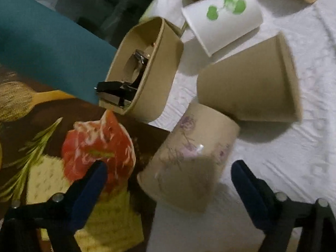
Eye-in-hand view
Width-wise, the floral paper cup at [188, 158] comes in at 59 mm.
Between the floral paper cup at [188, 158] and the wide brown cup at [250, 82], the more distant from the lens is the floral paper cup.
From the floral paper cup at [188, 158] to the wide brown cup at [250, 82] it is 74 mm.
